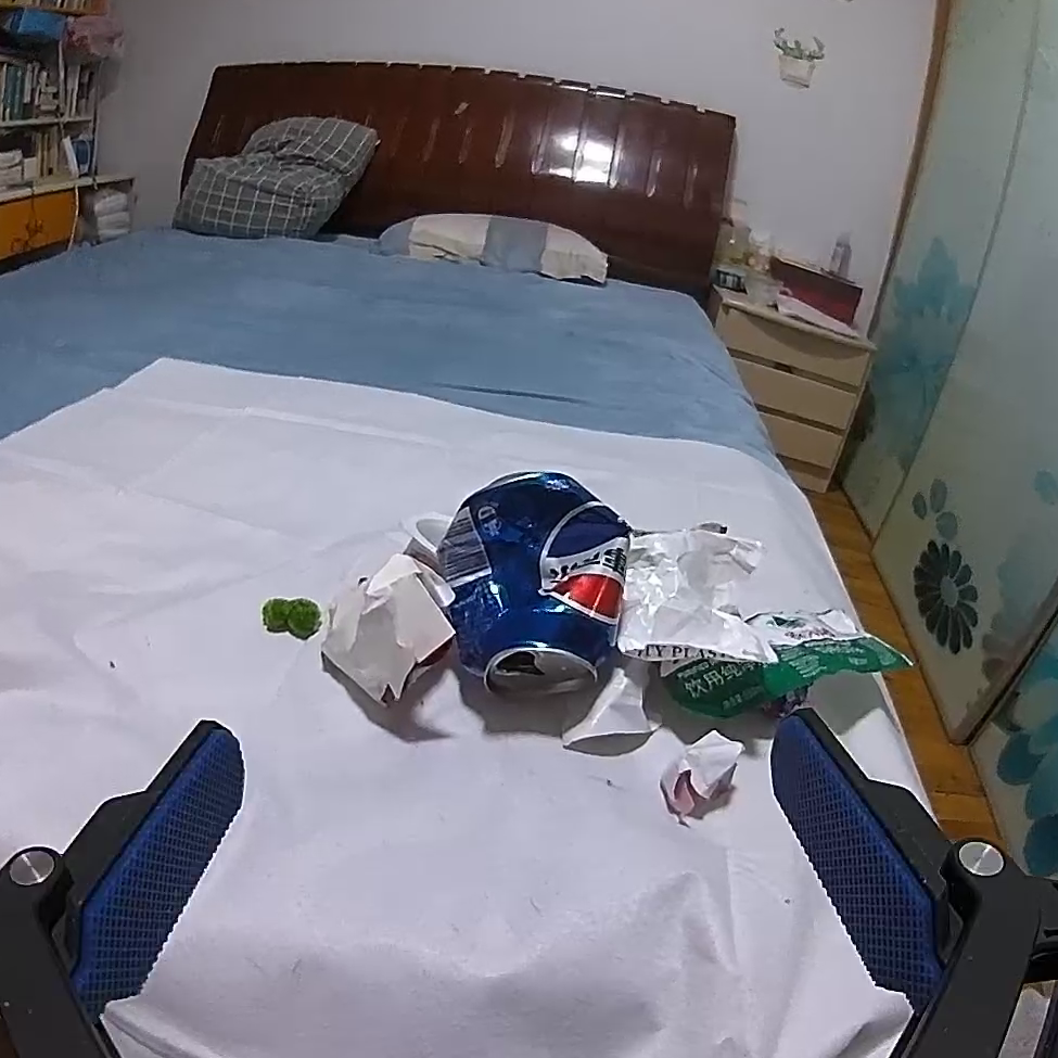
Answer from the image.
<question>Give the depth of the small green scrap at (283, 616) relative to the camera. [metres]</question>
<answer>Around 0.37 m.</answer>
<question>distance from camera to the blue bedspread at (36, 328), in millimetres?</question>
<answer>Estimated at 879 mm.</answer>
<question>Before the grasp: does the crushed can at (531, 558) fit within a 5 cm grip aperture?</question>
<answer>No.</answer>
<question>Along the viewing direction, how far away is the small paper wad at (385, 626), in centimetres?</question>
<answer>Around 31 cm.</answer>
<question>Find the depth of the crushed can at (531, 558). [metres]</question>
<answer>Close to 0.33 m.</answer>
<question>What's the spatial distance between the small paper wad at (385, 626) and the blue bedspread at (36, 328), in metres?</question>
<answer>Somewhere around 1.01 m.</answer>
